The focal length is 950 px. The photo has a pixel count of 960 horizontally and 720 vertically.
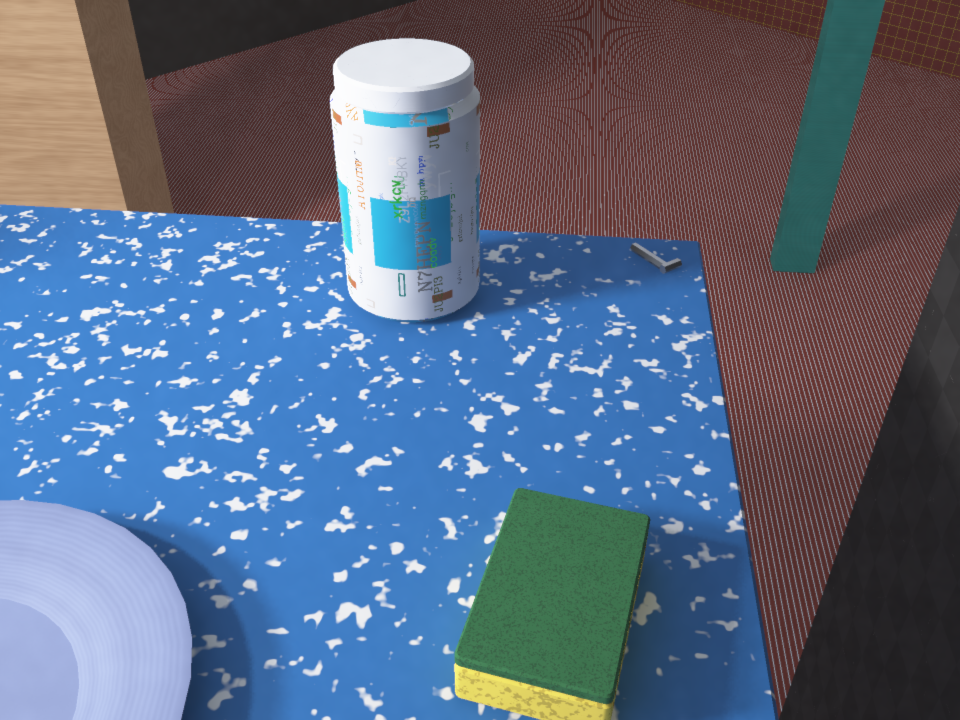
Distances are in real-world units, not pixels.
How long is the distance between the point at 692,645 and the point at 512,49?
3172 millimetres

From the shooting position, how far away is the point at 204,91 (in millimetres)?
3021

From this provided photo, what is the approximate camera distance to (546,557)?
403 millimetres

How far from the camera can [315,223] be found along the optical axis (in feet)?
2.241

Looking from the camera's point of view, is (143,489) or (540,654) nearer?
(540,654)

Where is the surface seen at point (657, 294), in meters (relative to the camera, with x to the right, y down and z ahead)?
(0.114, -0.042, 0.612)

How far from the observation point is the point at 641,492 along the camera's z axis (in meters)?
0.472

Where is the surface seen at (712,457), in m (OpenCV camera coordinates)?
(0.121, 0.051, 0.492)

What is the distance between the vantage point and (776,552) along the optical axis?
1.526 m

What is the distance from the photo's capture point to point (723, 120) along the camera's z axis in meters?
2.861

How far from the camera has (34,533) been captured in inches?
17.00

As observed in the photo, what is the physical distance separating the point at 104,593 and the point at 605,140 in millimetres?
2506

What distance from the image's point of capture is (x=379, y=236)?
0.546 m

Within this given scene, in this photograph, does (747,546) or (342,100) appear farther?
(342,100)

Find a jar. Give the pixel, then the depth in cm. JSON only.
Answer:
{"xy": [408, 176], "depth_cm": 52.0}

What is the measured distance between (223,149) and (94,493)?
7.794 ft

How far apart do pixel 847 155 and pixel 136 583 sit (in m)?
2.643

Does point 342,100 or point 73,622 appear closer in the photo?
point 73,622
